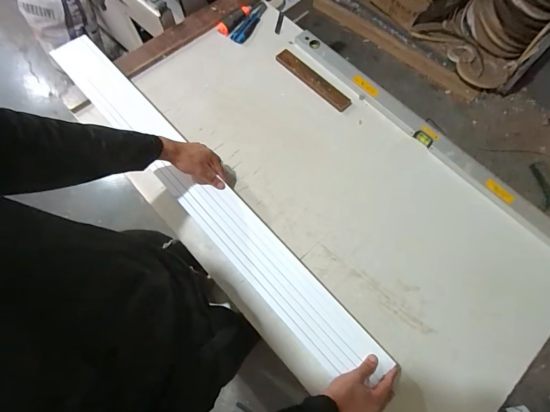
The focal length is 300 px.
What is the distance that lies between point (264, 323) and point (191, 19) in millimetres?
909

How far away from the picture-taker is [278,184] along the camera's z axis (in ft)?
2.541

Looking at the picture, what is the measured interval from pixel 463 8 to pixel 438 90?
0.540m

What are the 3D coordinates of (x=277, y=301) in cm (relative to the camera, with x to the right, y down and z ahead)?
(0.7, 20.2, 63.4)

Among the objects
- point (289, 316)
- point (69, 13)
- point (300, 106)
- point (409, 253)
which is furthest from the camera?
point (69, 13)

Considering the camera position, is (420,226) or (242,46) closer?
(420,226)

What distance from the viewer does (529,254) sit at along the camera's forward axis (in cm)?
65.3

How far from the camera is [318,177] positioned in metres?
0.786

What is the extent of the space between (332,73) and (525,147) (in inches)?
57.89

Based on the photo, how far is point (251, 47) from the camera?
93.9 cm

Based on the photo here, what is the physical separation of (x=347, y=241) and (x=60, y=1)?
69.13 inches

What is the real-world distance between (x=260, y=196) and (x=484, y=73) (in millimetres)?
1861

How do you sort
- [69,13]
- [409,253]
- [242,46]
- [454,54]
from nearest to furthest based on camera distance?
[409,253] < [242,46] < [69,13] < [454,54]

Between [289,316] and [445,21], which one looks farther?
[445,21]

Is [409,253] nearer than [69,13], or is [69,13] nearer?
[409,253]

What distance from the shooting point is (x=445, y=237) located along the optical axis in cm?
70.3

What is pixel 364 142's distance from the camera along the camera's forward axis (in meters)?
0.809

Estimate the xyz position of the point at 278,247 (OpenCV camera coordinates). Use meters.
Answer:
(0.010, 0.092, 0.668)

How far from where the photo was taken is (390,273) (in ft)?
2.246

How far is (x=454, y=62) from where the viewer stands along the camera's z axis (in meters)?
1.798

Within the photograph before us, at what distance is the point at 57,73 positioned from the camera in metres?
1.881

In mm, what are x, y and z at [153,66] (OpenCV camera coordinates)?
(-352, -405, 924)

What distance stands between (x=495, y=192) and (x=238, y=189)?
63.6 centimetres
